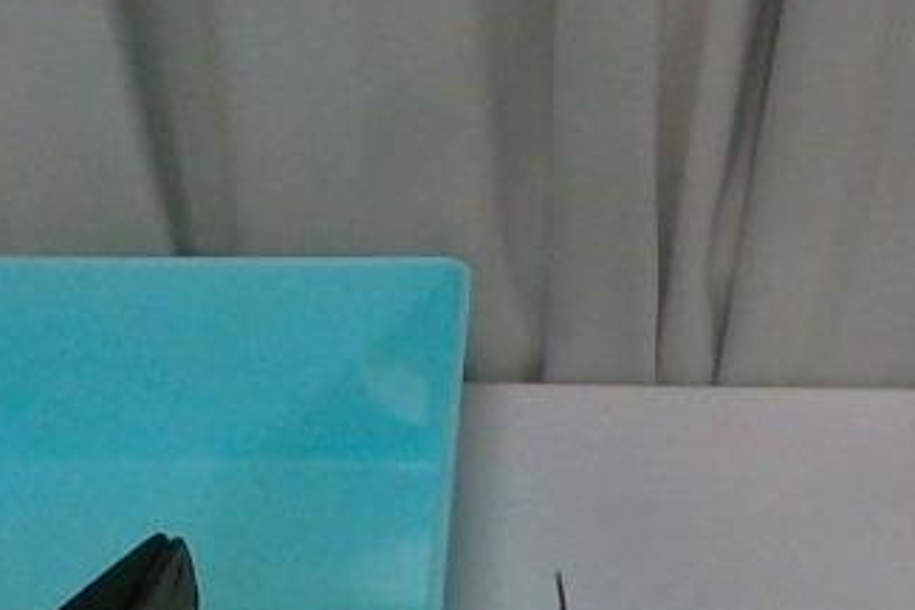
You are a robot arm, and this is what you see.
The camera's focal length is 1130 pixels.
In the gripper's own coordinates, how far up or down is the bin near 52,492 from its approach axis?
9.6 inches down

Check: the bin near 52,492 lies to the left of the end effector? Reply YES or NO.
YES

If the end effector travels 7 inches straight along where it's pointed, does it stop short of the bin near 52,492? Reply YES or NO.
YES

